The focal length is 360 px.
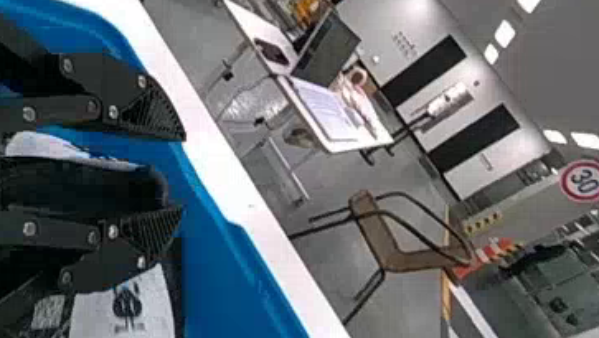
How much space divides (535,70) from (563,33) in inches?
72.29

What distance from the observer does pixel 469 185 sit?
9.253 m

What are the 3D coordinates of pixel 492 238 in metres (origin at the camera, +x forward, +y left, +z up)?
(7.130, -3.863, -1.389)

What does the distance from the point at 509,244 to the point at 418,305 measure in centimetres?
200.1

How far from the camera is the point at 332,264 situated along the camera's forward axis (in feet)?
7.204

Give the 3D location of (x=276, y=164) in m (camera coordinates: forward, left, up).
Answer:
(2.397, 0.154, 0.033)

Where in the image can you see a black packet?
[80, 180]

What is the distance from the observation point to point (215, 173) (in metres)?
0.426

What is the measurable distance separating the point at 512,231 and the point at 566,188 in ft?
11.296

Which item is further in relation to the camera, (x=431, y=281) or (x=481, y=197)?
(x=481, y=197)

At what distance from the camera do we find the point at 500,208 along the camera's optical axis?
7.179 metres

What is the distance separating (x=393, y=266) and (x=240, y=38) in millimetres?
2527

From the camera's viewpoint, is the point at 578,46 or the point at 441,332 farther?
the point at 578,46

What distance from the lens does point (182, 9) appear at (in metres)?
2.702

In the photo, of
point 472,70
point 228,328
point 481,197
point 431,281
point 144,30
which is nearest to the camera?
point 228,328

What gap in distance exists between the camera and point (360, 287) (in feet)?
7.595

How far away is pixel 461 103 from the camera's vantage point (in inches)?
341.84

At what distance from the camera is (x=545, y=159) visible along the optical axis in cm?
867.3
